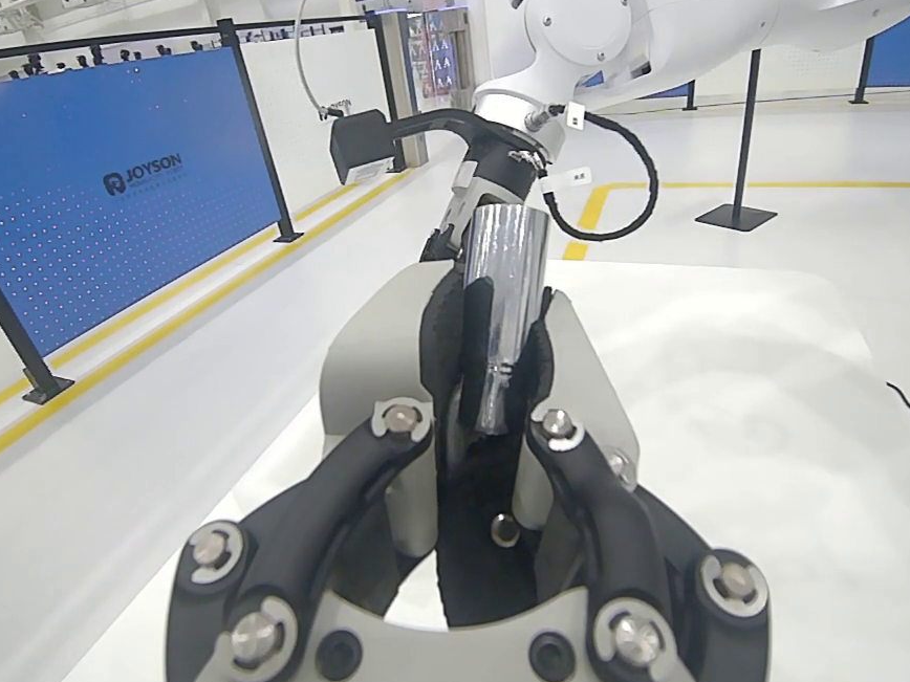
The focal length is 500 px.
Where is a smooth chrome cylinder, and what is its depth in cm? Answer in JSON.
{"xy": [506, 236], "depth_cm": 12.0}
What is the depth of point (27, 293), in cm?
179.8
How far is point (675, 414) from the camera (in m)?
0.494
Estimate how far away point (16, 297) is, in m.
1.765
